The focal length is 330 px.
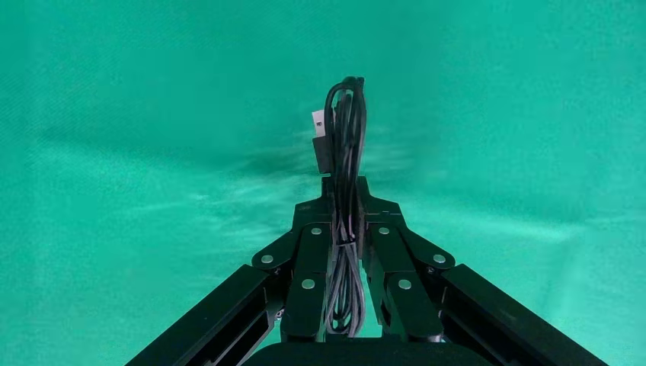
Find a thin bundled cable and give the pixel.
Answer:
[345,130]

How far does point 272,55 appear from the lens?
0.17 m

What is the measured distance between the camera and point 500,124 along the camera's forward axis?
198 mm

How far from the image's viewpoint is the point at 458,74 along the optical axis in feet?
0.61

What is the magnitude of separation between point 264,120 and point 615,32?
208 mm

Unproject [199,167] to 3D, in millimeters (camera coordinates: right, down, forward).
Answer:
(-69, -11, 182)

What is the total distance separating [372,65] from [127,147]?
138mm

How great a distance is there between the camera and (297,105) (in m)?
0.18

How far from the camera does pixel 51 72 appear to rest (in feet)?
0.53

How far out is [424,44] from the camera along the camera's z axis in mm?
181

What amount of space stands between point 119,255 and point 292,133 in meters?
0.12

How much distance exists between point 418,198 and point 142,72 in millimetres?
167

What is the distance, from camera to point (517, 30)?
185 mm

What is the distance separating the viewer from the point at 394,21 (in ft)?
0.58

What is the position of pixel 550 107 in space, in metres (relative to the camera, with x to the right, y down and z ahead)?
(0.135, -0.047, 0.197)
